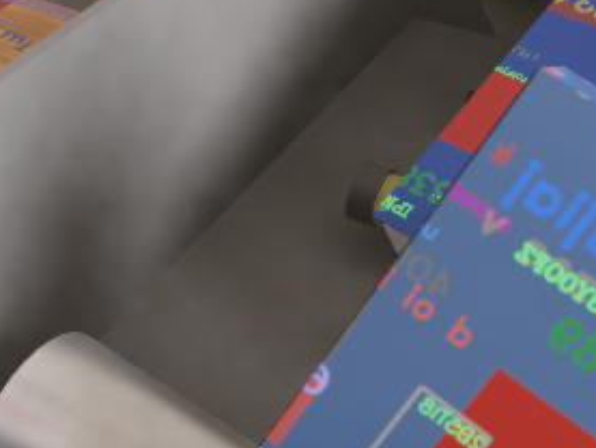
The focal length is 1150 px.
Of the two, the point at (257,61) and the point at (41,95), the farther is the point at (257,61).
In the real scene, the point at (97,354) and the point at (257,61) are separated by 227 millimetres, point to point.
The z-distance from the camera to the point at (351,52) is 714 millimetres.
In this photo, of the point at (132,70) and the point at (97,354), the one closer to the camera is the point at (97,354).
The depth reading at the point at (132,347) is 526 millimetres.
